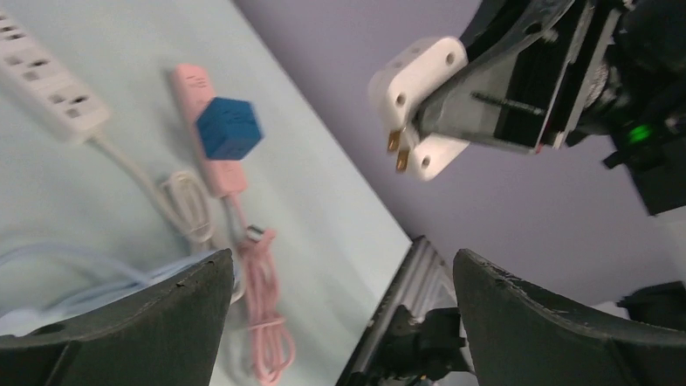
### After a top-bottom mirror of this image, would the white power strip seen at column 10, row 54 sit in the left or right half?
left

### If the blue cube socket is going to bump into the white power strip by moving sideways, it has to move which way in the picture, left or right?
left

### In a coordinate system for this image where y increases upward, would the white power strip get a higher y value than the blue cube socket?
yes

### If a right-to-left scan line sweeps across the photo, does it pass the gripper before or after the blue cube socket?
before

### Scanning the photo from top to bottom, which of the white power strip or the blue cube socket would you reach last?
the blue cube socket

